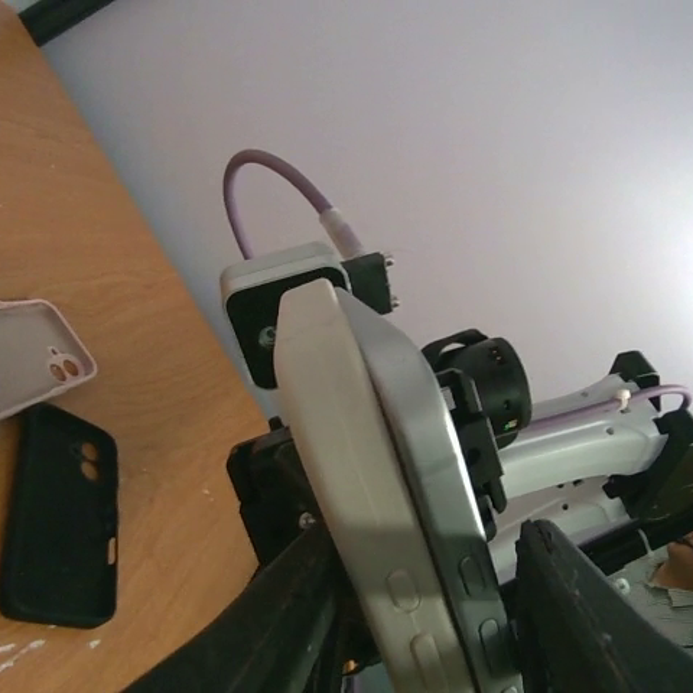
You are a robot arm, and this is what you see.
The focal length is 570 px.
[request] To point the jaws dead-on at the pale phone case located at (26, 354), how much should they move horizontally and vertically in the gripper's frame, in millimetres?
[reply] Move the gripper 303 millimetres to the left and 108 millimetres down.
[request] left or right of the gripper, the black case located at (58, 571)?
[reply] Confirmed: left.
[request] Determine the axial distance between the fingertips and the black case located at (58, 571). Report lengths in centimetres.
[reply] 18.5 centimetres or so.
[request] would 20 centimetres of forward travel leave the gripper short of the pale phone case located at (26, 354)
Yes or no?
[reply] Yes.
